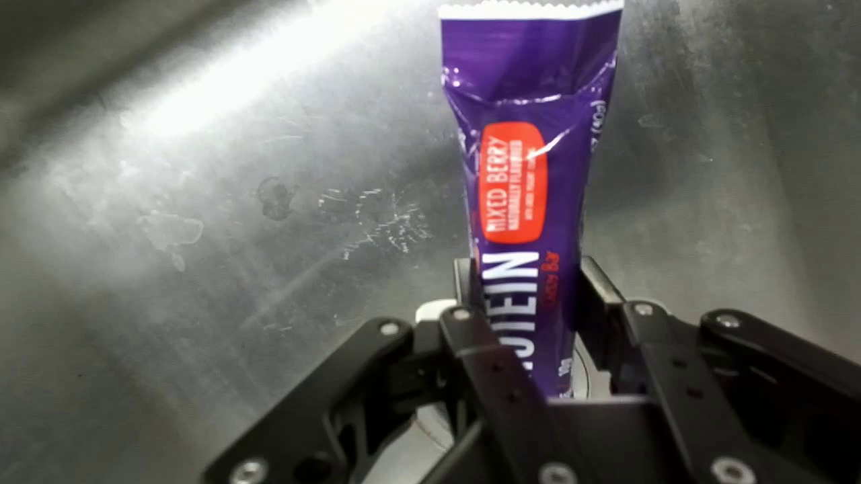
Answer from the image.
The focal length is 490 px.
Q: How much distance separates the camera from the red label at pixel (512, 163)?
A) 0.27 m B) 0.13 m C) 0.53 m D) 0.07 m
A: B
Q: Does a 0.05 m opening suffice to grasp the red label at pixel (512, 163) across its width?
A) No B) Yes
A: B
Q: How much distance separates the camera from the purple-wrapped chocolate bar at pixel (527, 52)?
A) 0.12 m B) 0.19 m
A: A
